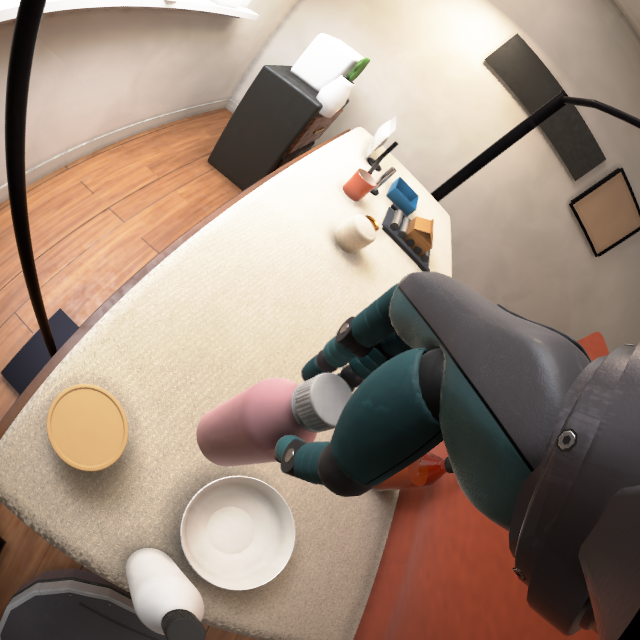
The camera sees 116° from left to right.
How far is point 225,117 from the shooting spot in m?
2.22

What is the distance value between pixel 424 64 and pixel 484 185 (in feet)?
3.41

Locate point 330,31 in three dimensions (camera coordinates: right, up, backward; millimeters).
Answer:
(78, 2135, -1657)

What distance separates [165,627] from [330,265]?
81.5 cm

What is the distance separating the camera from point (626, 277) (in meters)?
1.97

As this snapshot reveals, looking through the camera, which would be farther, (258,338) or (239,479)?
(258,338)

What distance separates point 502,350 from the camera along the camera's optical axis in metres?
0.06

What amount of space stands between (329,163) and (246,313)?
32.50 inches

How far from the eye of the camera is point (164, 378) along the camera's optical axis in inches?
17.95

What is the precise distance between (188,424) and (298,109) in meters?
1.64

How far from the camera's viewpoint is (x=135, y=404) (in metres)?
0.41

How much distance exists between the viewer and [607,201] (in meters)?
1.67

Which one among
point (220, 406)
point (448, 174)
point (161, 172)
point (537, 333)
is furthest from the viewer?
point (448, 174)

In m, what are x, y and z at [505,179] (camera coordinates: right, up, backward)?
(1.438, 1.089, -1.998)

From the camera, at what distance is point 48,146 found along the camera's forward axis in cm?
96.8

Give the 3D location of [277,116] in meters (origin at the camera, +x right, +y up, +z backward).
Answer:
(-0.237, 1.135, -1.507)

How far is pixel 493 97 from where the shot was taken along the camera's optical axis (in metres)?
1.63

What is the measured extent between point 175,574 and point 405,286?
1.159 feet

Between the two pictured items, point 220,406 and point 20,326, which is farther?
point 20,326

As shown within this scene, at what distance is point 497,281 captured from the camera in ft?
8.52

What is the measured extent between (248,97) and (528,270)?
2.60 metres

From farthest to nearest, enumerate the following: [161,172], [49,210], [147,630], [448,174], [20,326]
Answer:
[448,174] > [161,172] > [49,210] > [20,326] > [147,630]

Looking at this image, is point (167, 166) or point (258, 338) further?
point (167, 166)
